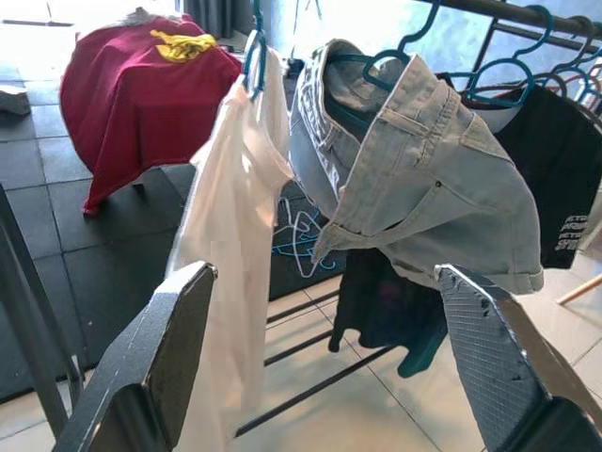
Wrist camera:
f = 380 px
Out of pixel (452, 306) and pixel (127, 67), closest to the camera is pixel (452, 306).
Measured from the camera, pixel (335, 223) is 40.6 centimeters away.
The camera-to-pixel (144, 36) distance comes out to 139.8 centimeters.
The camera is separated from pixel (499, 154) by 35.7 centimeters.
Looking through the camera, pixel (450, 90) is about 35.3 centimeters away.
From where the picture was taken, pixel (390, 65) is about 42.9 centimeters away.
